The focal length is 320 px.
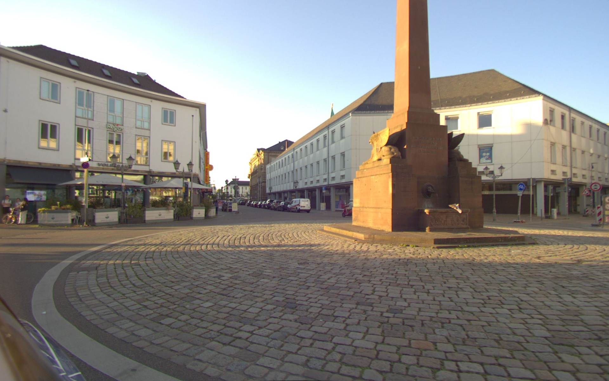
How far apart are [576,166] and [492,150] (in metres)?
11.5

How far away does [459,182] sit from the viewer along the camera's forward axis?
10.8m

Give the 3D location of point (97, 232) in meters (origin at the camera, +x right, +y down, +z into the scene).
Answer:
(-9.89, 2.07, 15.45)

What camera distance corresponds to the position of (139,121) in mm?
29231

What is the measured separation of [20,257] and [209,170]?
50.5m

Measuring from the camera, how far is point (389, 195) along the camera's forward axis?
10.2m

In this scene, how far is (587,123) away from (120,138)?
51675mm

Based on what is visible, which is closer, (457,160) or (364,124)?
(457,160)

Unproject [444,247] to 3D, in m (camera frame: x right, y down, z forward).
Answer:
(3.73, 1.46, 8.16)

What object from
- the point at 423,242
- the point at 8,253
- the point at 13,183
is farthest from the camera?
the point at 13,183

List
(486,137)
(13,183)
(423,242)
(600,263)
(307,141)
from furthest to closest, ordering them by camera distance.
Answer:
(307,141) → (486,137) → (13,183) → (423,242) → (600,263)

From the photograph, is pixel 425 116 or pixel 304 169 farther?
pixel 304 169

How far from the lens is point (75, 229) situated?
1787 centimetres

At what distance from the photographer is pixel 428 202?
10.9 m

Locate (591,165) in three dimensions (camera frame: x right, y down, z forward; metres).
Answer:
(35.41, -2.80, 38.37)

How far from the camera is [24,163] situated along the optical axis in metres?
22.2

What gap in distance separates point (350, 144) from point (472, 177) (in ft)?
88.3

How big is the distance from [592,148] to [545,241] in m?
41.2

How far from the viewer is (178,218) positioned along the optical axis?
2312 centimetres

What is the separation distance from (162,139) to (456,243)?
28.9m

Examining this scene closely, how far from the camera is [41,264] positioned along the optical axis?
7.59 metres

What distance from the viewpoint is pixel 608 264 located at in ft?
20.4

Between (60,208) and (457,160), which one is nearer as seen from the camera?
(457,160)
